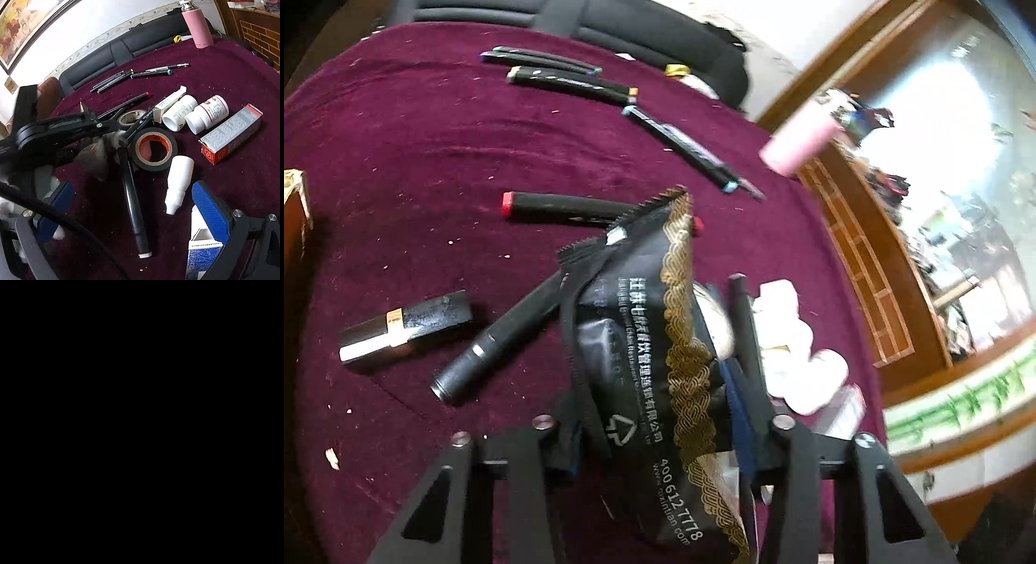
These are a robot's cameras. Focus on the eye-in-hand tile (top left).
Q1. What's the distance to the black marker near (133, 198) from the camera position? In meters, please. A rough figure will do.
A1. about 0.16 meters

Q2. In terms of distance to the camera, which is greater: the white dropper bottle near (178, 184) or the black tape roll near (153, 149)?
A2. the black tape roll

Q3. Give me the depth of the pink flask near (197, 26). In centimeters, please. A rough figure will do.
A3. about 33 centimeters

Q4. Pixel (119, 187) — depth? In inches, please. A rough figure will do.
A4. about 8 inches

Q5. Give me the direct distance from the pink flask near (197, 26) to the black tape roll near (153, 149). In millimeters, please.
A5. about 431 millimeters

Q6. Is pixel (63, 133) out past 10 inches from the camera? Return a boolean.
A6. false

